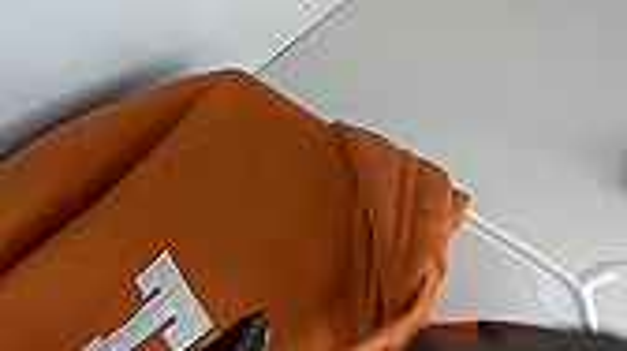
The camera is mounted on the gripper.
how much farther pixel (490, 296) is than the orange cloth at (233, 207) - 6.7 cm
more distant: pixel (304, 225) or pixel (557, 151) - pixel (557, 151)
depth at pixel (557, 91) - 26.3 cm
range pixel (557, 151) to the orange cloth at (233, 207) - 25.5 cm
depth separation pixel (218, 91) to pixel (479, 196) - 5.6 cm
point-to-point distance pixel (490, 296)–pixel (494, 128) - 13.8 cm
